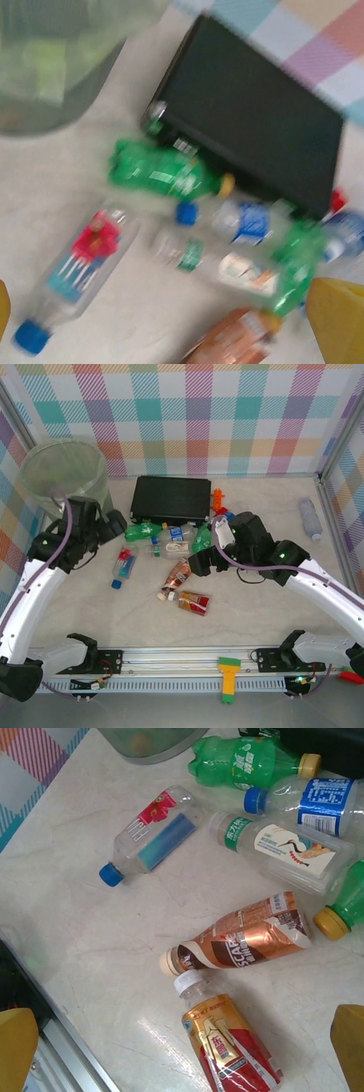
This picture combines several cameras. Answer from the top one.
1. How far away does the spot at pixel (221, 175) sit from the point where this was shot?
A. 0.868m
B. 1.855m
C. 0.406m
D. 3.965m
C
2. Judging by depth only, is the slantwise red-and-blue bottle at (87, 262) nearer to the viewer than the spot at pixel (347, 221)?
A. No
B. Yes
B
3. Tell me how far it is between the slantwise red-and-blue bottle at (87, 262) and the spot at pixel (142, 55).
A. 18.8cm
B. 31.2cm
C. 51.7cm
B
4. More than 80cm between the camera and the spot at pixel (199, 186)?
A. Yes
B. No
B
